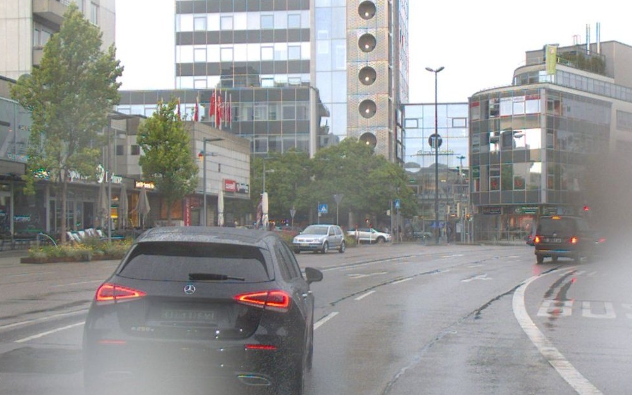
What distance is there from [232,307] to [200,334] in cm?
30

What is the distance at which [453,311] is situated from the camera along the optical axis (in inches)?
738

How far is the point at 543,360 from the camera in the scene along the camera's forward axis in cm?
1222

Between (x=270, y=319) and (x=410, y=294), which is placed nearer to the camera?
(x=270, y=319)

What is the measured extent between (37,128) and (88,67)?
3.90m

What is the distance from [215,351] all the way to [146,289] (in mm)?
651

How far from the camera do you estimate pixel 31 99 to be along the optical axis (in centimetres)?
4937

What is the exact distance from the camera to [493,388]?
32.2 feet

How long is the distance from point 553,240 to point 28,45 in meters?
36.4

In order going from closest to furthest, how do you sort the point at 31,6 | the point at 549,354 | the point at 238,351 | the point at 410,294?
the point at 238,351, the point at 549,354, the point at 410,294, the point at 31,6

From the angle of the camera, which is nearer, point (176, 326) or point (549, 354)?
point (176, 326)

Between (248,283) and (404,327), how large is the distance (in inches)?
330

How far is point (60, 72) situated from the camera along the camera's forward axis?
48445 millimetres

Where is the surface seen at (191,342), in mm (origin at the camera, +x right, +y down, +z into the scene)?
(-892, 996, 7469)

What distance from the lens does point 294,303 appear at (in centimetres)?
770

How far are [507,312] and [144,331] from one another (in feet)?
40.5

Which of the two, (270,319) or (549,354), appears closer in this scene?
(270,319)

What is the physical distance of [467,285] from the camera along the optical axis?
88.7 ft

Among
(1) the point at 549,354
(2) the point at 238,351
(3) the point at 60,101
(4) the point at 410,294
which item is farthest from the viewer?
(3) the point at 60,101

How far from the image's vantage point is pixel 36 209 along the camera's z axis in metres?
54.9

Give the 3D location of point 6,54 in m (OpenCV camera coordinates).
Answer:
(-19.07, -8.40, 64.97)

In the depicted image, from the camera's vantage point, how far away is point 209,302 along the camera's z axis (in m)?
7.51

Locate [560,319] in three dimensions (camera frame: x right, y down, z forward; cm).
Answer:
(409, 195, 1720)
